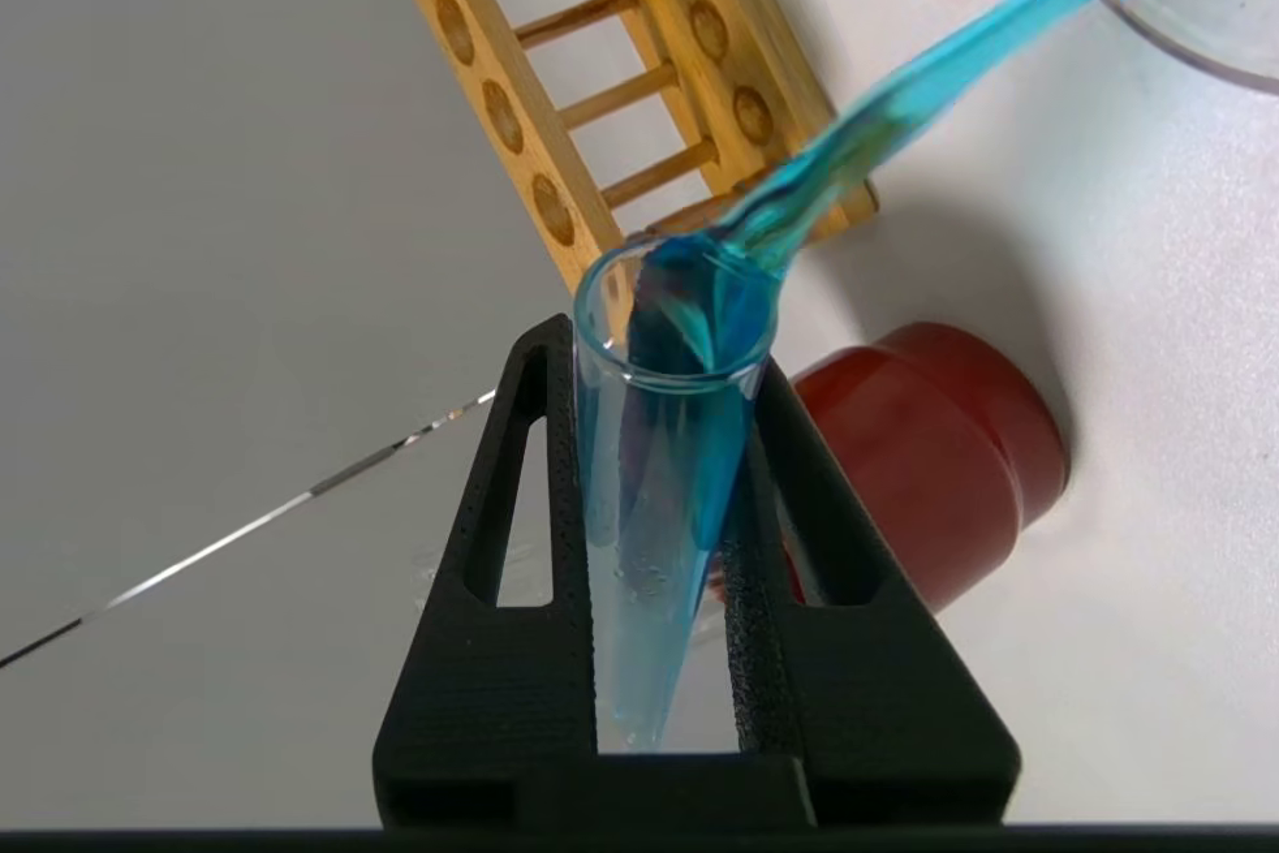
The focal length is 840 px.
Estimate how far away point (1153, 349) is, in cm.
19.2
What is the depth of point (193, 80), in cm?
40.8
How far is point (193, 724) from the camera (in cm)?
39.8
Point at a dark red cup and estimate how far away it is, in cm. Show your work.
Position in the image: (939, 431)
Edges: (882, 339), (1011, 548)
Size in the image = √((1011 − 882)² + (548 − 339)²) = 246 px
True size ≈ 6.7 cm
Depth = focal length × true size / size in the image = 840 × 6.7 / 246 = 22.9 cm
